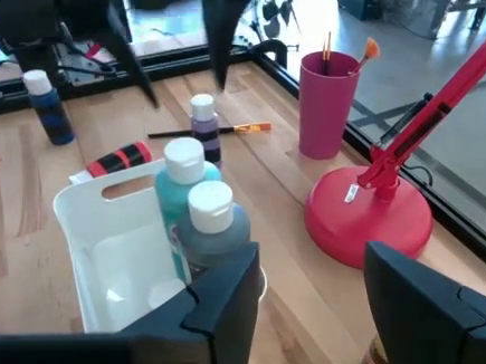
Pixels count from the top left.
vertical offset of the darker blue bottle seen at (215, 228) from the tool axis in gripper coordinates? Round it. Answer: 4 centimetres down
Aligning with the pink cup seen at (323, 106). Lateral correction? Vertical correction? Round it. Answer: 4 centimetres to the right, 0 centimetres up
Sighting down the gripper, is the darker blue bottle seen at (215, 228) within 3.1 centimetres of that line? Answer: nope
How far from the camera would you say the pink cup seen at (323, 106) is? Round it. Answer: about 46 centimetres
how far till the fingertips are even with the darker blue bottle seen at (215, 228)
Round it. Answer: about 11 centimetres
